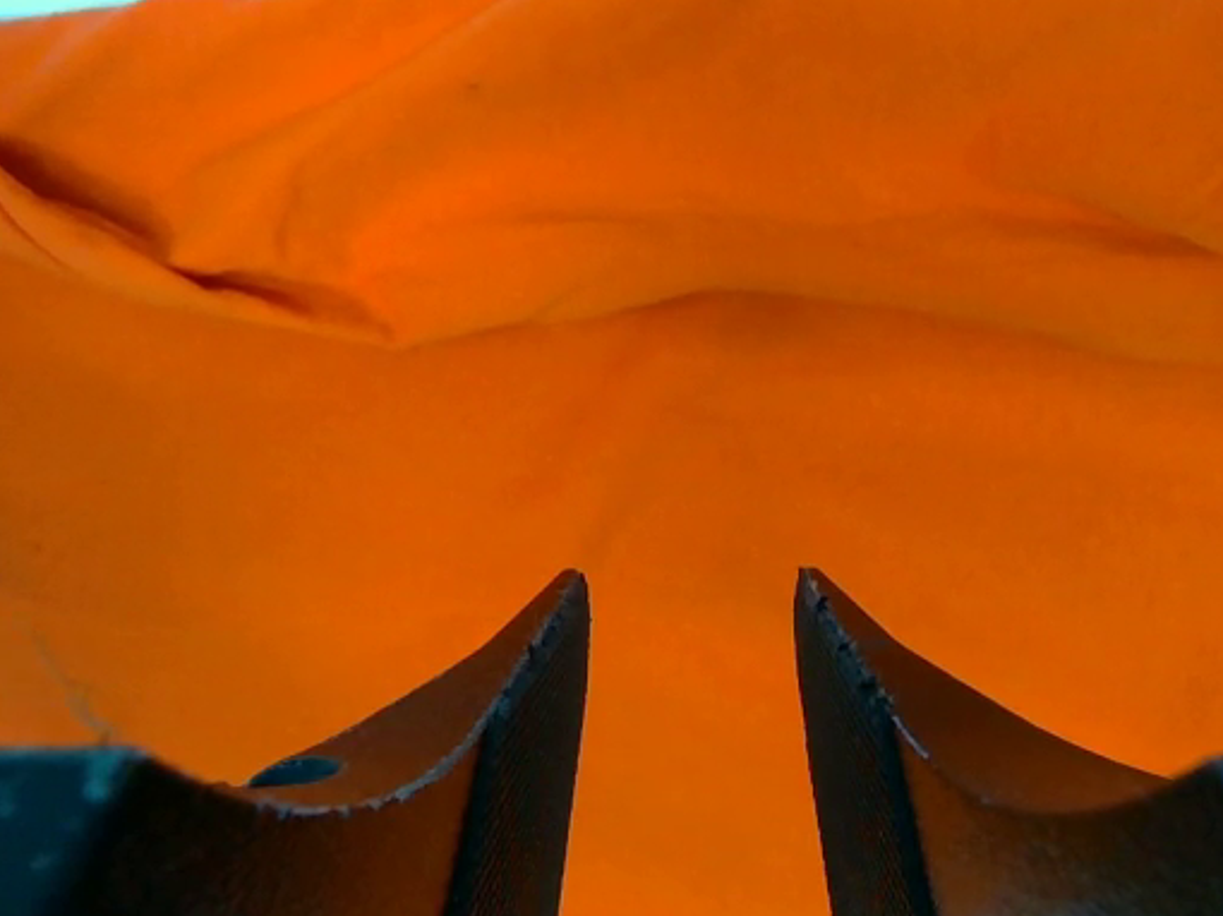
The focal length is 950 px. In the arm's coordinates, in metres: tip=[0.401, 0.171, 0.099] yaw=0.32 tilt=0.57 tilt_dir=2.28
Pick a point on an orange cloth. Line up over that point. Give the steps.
Orange cloth: pixel (962, 257)
Where the gripper would land: (781, 406)
Gap right in the image ~ 0.039 m
Gap up in the image ~ 0.039 m
Image right, in the arm's axes = (cos(yaw), sin(yaw)) = (cos(0.32), sin(0.32)) = (0.949, 0.315)
Image up, in the arm's axes = (-sin(yaw), cos(yaw)) = (-0.315, 0.949)
Move = gap right * image right + gap up * image up = 0.039 * (0.949, 0.315) + 0.039 * (-0.315, 0.949) = (0.025, 0.049) m
Target = tip + move = (0.401, 0.171) + (0.025, 0.049) = (0.426, 0.220) m
Distance to move = sqrt(0.025**2 + 0.049**2) = 0.055 m
Lined up before the move (within 0.02 m)? 0.055 >= 0.02, so no
